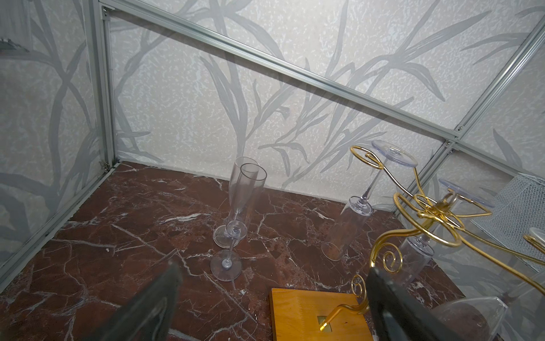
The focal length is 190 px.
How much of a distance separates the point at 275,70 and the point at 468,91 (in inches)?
28.48

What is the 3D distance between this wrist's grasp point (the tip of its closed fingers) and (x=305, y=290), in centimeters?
42.2

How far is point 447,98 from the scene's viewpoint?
27.70 inches

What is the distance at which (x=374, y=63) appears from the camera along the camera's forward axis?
60.2cm

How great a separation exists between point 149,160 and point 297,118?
0.521 metres

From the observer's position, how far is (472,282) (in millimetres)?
662

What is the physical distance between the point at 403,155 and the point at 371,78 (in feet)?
1.383

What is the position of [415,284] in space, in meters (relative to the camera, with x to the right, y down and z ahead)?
(0.441, 0.328, 0.585)

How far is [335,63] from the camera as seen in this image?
0.587m

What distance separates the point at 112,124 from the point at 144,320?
65.7cm

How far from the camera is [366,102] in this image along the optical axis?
0.633m

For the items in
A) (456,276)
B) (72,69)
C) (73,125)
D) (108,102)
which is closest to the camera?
(72,69)

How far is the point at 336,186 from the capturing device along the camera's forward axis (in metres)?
0.841

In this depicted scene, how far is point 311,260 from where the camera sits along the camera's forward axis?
1.717 ft

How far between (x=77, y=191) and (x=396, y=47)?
99.3 centimetres

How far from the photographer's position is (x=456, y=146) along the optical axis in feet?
2.498

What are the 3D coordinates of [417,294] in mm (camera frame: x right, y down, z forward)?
(423, 339, 554)

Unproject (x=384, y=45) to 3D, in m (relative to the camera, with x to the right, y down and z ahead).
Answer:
(0.342, -0.354, 0.580)

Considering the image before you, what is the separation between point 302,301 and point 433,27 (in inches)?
31.58

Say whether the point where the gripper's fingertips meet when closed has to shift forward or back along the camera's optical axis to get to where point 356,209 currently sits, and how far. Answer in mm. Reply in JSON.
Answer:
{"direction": "forward", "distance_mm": 256}

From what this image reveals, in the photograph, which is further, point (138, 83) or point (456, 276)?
point (456, 276)

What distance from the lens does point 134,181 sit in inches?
21.23

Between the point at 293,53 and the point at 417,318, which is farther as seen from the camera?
the point at 293,53

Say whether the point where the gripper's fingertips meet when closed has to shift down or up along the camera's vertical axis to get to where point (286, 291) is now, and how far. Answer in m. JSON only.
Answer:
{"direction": "down", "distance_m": 0.193}

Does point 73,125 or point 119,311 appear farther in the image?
point 73,125

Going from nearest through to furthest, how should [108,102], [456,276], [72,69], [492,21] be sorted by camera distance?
[72,69] < [108,102] < [492,21] < [456,276]

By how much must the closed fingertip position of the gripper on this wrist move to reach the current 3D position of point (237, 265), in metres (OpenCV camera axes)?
(-0.079, 0.154, 0.345)
